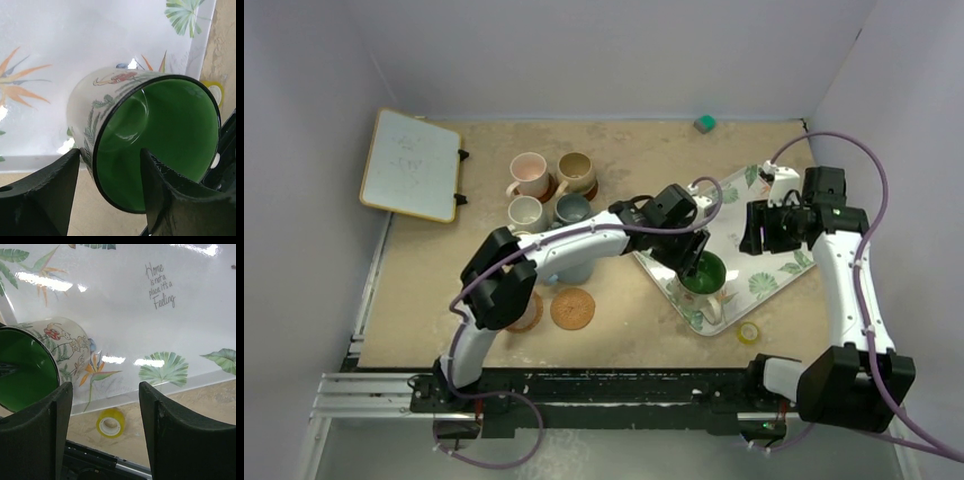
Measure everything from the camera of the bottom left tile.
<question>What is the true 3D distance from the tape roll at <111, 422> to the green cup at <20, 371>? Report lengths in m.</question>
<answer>0.184</answer>
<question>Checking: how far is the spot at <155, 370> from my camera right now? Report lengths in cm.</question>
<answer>29.3</answer>
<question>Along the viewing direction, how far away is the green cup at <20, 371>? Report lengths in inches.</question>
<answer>8.3</answer>
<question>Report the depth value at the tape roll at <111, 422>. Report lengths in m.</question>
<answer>0.334</answer>
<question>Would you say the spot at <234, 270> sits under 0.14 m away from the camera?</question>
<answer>no</answer>
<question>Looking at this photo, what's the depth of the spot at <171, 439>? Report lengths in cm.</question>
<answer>7.5</answer>
